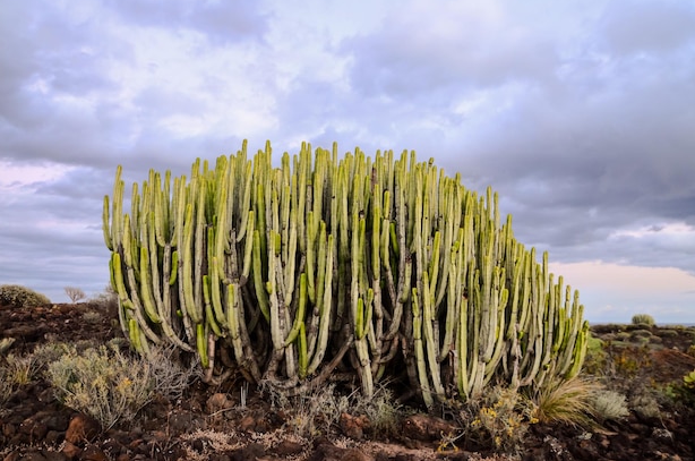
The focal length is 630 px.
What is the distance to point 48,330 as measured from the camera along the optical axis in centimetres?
988

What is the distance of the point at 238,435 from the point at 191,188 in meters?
2.45

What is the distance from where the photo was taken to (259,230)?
617 centimetres

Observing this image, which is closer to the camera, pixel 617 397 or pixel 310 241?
pixel 310 241

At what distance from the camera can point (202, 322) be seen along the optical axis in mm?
6196

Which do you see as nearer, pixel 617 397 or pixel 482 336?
pixel 482 336

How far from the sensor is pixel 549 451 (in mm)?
5389

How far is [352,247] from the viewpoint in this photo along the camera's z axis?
234 inches

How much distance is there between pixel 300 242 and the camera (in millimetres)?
6022

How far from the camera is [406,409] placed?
623 centimetres

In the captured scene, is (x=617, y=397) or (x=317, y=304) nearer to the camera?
(x=317, y=304)

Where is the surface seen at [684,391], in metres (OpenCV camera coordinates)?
(4.23, 2.02, 7.89)

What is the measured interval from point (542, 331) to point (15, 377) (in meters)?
5.63

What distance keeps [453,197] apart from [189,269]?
270 cm

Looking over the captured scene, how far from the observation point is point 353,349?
6.23 m

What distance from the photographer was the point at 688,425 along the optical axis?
703 cm

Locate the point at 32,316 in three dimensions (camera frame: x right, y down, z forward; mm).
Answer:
(-5737, 1566, 11388)

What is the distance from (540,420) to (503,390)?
68 centimetres

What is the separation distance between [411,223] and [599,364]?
504 centimetres

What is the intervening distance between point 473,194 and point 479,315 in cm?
151

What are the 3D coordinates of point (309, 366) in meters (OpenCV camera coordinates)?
(-0.37, 1.33, 6.12)
